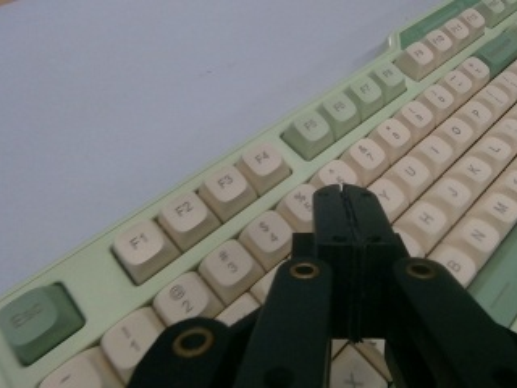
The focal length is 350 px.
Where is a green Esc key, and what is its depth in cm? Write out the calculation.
Location: (41, 319)
Edge pixels: (23, 296), (56, 345)
Size in pixels = sqrt((56 - 23)**2 + (345 - 296)**2) = 59 px
Actual size ~ 1.9 cm
Distance from the camera = focal length * actual size / size in pixels = 350 * 1.9 / 59 = 11.3 cm
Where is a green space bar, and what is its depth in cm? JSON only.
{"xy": [509, 277], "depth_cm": 13.2}
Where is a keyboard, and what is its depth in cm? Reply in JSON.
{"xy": [483, 125], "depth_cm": 17.6}
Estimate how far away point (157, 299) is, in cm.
11.5
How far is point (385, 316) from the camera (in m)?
0.073
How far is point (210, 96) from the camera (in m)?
0.225
